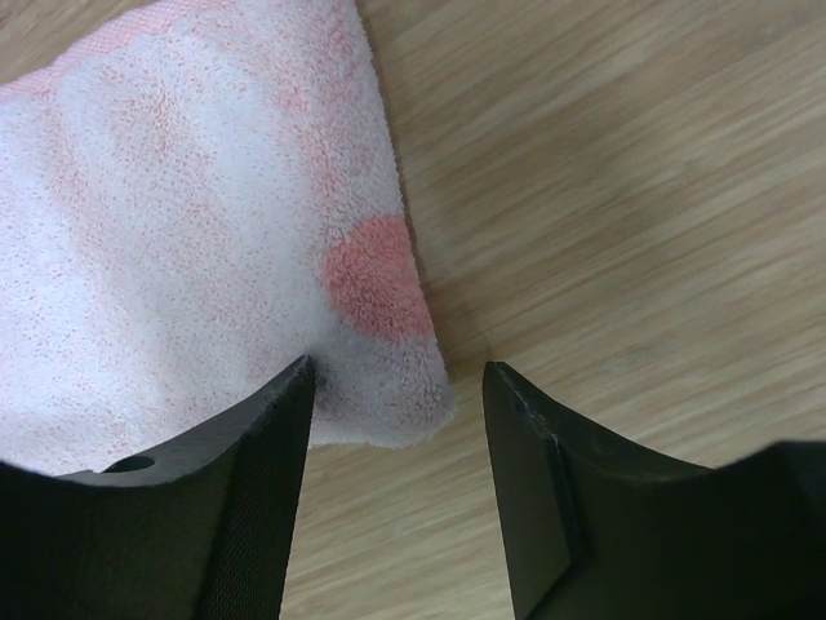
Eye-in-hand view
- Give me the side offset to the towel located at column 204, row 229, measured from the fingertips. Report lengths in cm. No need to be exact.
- Left by 6 centimetres.
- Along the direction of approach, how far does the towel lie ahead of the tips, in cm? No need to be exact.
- Roughly 3 centimetres.
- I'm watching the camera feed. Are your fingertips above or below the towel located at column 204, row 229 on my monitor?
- Below.
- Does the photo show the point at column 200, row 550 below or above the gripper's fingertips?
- Below.
